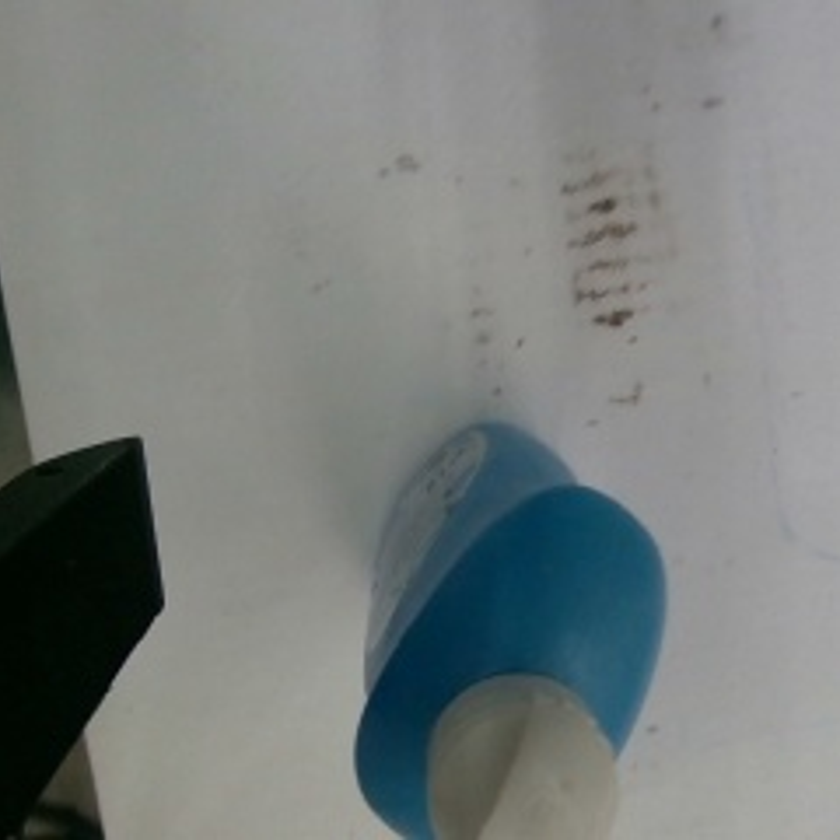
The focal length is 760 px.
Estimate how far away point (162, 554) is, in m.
0.31
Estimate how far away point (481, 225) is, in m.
0.30
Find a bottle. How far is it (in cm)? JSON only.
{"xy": [519, 579], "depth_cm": 15.2}
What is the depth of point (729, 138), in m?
0.31
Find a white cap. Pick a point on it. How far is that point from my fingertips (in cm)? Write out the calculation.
Where the fingertips would meet: pixel (514, 463), depth ≈ 11.2 cm
White cap: pixel (523, 785), depth ≈ 11.9 cm
Ahead = object depth - fingertip depth = 11.9 - 11.2 = 0.7 cm
Right of the fingertips ≈ 0.2 cm
Down from the fingertips ≈ 5.1 cm
Straight-line distance = √(ahead² + right² + down²) = √(0.7² + 0.2² + 5.1²) = 5.2 cm
